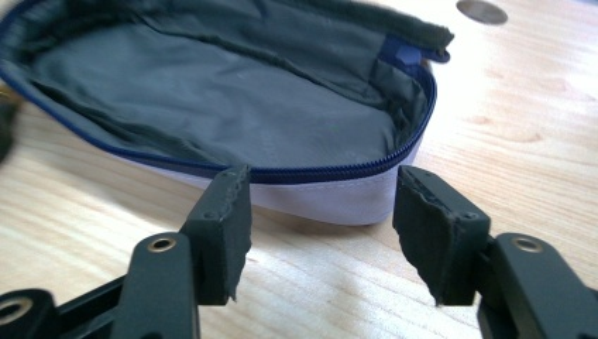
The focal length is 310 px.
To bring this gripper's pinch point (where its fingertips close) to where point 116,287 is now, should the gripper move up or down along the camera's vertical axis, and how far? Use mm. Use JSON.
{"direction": "down", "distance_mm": 19}

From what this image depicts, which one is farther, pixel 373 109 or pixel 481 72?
pixel 481 72

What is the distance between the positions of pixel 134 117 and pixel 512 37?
312 millimetres

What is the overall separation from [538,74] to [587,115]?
0.047 metres

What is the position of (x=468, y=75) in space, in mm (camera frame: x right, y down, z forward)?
(129, -71, 230)

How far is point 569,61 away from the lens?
255mm

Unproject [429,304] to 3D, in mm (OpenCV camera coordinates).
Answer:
(56, 58, 130)

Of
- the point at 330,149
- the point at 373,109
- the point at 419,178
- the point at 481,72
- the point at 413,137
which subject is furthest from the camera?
the point at 481,72

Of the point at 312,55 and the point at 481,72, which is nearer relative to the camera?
the point at 312,55

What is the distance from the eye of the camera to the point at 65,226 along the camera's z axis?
0.439 ft

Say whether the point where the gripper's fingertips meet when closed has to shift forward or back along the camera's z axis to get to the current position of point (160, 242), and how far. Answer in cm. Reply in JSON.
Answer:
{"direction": "back", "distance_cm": 4.5}

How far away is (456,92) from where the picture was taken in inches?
8.52

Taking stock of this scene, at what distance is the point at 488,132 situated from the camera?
7.70 inches

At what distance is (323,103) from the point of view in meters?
0.183

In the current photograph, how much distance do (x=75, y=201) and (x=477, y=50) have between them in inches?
11.76

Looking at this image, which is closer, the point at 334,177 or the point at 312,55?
the point at 334,177

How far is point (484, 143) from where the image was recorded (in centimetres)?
19.0

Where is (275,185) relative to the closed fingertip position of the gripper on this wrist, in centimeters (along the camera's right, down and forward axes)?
(-1.8, 0.0, 0.8)

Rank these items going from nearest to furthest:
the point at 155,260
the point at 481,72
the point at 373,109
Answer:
the point at 155,260 → the point at 373,109 → the point at 481,72

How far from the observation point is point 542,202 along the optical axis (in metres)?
0.167

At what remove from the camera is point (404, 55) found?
169mm

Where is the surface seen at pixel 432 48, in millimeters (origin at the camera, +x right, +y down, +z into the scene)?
(74, -66, 168)

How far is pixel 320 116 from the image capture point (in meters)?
0.176

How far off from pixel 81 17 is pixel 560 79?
34.2 cm

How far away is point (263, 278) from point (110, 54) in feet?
0.535

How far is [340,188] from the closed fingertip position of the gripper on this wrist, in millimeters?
16
